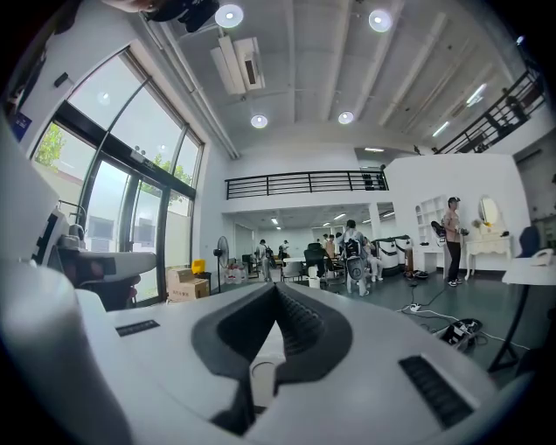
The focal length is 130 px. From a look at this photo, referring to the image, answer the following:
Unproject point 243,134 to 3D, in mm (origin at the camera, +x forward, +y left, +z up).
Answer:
(4780, 1459, 3721)

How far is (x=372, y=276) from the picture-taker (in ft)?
9.326

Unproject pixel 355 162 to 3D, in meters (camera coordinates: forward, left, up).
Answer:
(4.252, -2.930, 2.268)

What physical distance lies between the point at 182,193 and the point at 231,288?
2.745m

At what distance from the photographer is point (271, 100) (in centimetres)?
346.0

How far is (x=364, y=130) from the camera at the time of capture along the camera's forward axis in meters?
4.205

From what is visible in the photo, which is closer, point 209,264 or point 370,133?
point 209,264

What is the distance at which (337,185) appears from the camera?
165.48 inches

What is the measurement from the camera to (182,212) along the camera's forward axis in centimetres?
294.5

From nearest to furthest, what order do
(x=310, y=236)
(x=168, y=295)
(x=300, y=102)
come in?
(x=168, y=295) → (x=300, y=102) → (x=310, y=236)

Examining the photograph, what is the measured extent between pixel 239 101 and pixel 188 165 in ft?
9.068

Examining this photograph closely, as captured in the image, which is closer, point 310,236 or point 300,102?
point 300,102

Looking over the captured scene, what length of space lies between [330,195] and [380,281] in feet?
9.427

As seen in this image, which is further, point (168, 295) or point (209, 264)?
point (209, 264)

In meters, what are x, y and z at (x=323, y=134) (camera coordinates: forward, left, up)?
(4.476, -1.809, 3.529)

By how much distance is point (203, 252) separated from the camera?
10.109ft

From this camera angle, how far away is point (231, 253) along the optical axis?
474.8 cm

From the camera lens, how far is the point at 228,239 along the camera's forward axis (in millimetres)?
4650

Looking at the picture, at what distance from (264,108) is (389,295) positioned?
6309 millimetres

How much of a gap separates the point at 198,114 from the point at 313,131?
417.3cm

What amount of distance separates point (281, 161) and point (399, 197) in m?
4.245

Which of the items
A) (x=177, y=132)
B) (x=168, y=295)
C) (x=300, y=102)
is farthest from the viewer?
(x=300, y=102)

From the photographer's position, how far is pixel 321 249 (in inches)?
115.85
